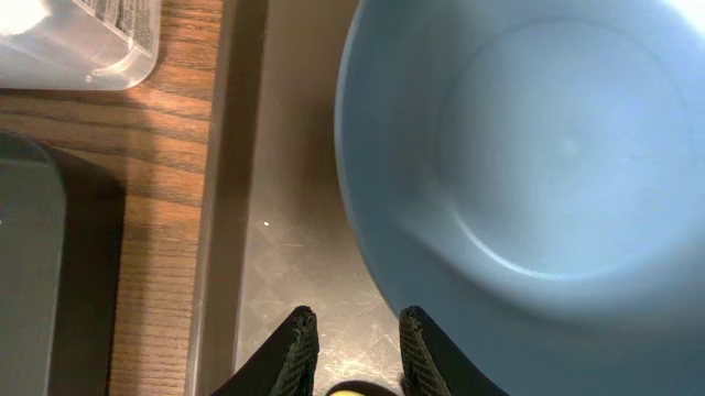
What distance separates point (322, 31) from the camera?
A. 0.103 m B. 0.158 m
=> B
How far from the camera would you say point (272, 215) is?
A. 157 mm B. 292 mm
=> A
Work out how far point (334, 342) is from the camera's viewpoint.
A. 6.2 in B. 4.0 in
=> A
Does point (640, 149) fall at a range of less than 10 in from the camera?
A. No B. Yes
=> B
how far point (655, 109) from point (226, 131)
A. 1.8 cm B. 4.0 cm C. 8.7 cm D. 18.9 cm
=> D
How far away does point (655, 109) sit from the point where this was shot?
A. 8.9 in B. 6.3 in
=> B
